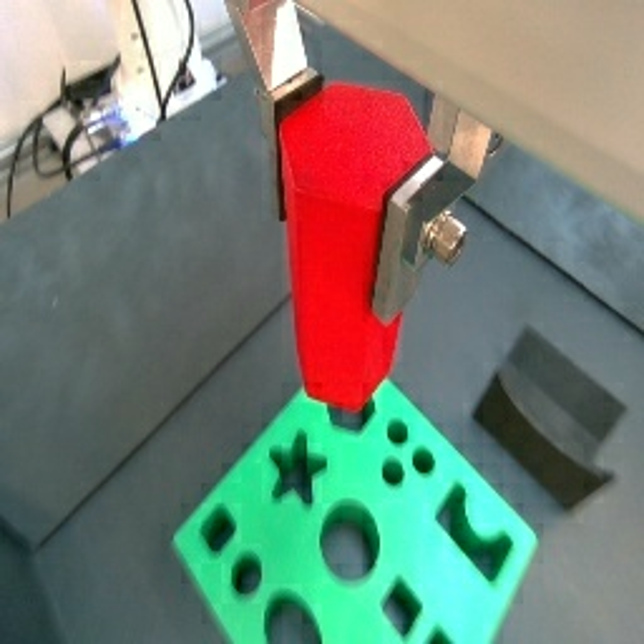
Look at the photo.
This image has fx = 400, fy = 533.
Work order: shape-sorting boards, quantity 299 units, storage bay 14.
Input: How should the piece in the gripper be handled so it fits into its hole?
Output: Keep it upright and turn it so its flat sides line up with the matching hole before lowering it gently.
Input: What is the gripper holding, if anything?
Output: The gripper is holding a red hexagonal peg between its metal fingers.
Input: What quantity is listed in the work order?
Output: 299 units
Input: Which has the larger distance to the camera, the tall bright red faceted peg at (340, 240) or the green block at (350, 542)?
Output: The green block.
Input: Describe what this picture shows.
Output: A gripper holds a red hexagonal peg above a green board with holes of various shapes, while a dark block with a curved cutout lies nearby on a dark grey surface.
